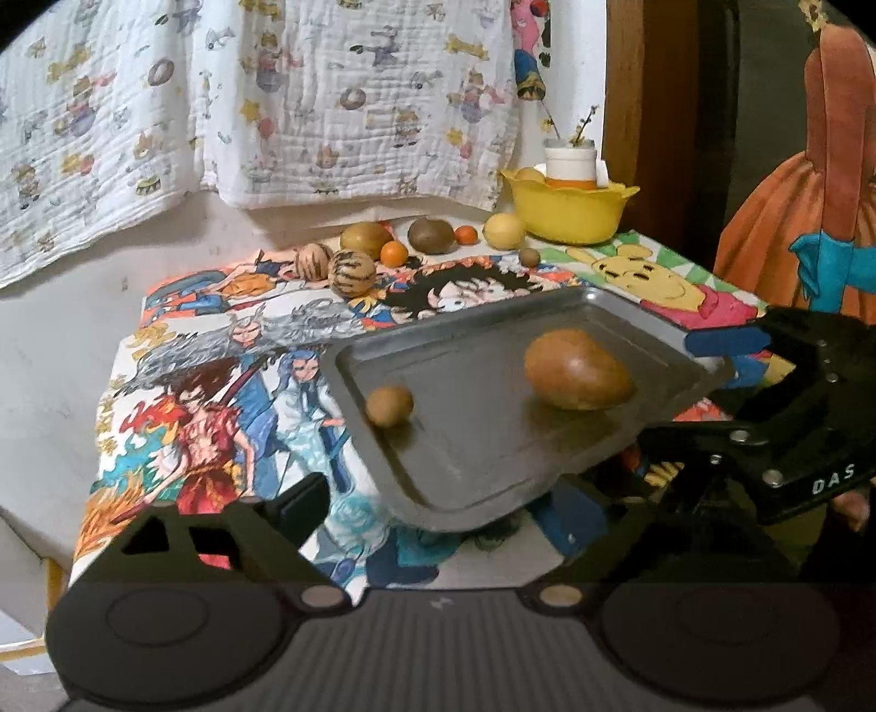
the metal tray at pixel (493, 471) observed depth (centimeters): 23.1
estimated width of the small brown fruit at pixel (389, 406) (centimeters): 3.0
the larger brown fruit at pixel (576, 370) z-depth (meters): 0.241
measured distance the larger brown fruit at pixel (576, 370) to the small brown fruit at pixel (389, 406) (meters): 0.117
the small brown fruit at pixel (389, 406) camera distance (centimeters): 24.5
